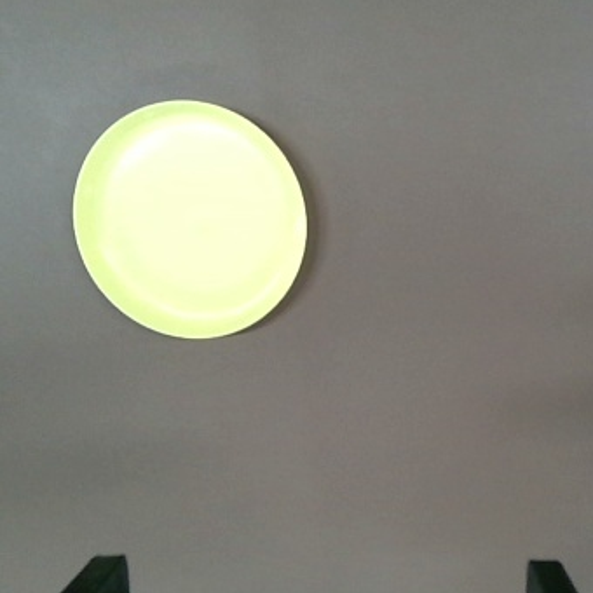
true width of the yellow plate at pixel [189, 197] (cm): 18.7
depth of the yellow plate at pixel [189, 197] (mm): 543
